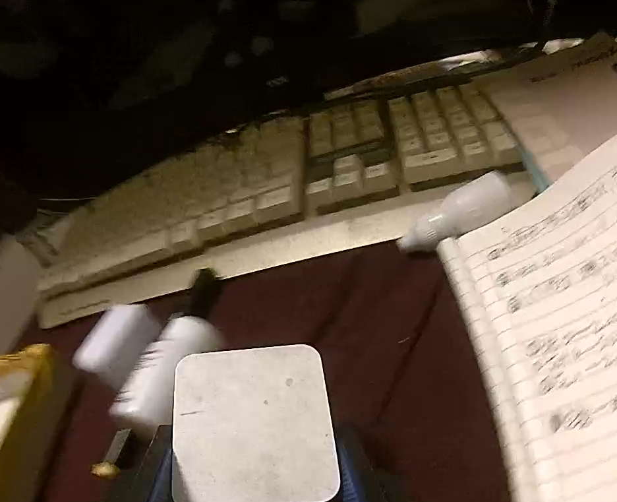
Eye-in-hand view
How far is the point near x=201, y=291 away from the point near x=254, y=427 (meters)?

~0.154 meters

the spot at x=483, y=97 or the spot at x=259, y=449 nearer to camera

The spot at x=259, y=449

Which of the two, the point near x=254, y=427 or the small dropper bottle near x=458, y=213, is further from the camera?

The small dropper bottle

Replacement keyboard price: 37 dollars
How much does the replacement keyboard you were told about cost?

37 dollars

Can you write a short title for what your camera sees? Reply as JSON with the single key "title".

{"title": "Keyboard, notebook and small bottles on a desk"}

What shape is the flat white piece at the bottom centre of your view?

A square with rounded corners

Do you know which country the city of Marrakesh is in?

Marrakesh is in Morocco.

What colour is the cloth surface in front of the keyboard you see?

Dark maroon

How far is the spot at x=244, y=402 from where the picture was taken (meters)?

~0.107 meters

